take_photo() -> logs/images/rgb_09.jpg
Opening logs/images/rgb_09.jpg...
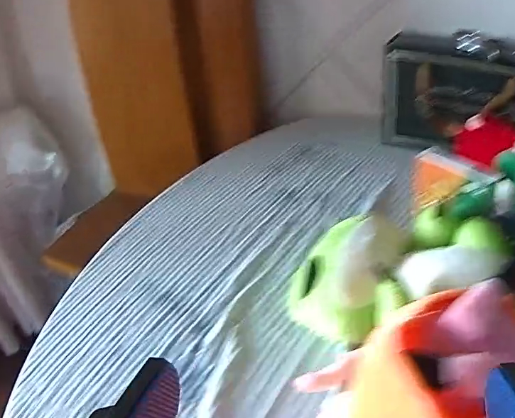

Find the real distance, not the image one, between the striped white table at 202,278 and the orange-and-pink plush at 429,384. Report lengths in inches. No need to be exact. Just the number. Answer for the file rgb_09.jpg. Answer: 14
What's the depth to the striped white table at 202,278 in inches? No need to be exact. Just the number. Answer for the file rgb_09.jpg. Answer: 20
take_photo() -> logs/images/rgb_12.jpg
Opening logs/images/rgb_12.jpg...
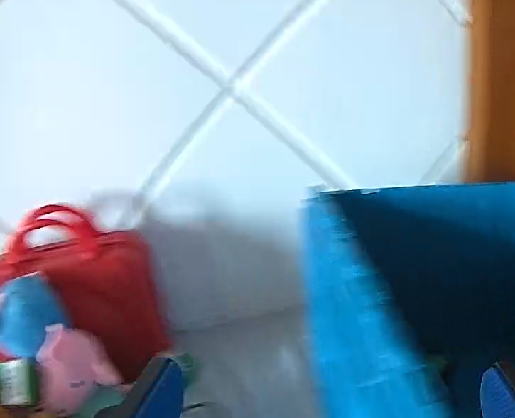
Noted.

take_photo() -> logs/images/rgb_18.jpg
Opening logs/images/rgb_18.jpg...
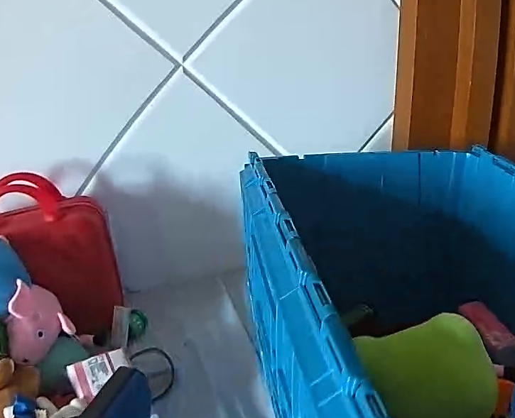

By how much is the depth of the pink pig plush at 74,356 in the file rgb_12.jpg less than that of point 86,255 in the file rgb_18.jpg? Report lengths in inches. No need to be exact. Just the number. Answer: 6
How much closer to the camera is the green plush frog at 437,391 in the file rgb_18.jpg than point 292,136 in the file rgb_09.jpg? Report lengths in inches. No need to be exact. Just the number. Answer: 21
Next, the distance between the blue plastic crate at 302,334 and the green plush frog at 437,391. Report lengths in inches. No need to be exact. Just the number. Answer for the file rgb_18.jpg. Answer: 4
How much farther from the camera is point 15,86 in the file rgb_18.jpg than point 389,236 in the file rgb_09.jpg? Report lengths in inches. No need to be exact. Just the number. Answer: 11
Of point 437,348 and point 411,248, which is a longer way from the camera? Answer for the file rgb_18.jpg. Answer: point 411,248
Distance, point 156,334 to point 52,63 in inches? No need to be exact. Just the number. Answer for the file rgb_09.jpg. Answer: 41
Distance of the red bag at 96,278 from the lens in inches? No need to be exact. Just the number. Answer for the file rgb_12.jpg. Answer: 23
